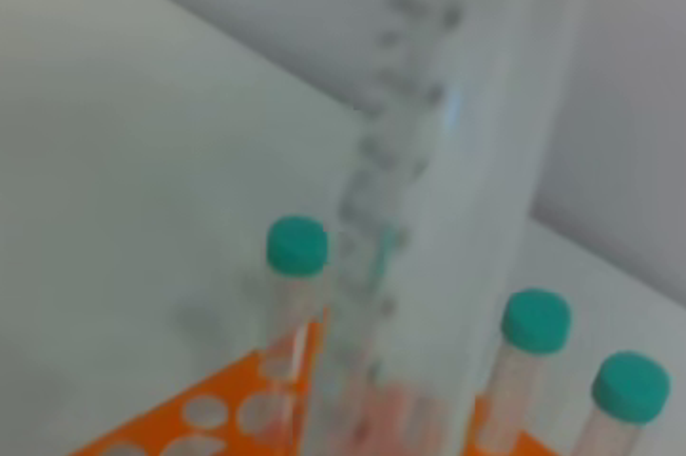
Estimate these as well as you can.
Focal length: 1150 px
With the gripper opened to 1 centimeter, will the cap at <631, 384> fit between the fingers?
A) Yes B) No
B
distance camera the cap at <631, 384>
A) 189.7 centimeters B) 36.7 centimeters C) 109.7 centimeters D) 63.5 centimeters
B
